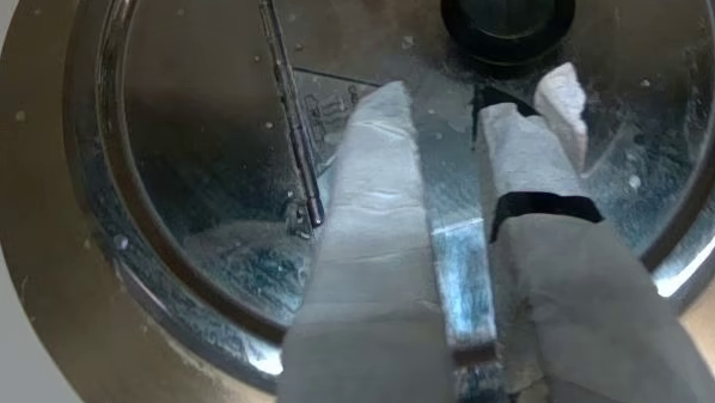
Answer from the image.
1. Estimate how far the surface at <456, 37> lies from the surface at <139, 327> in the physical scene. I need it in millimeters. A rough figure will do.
138
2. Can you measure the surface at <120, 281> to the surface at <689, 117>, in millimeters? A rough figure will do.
189
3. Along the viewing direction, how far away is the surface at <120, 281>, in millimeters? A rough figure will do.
254
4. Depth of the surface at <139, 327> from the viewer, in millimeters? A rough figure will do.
250
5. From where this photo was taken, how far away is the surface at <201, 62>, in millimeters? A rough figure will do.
271
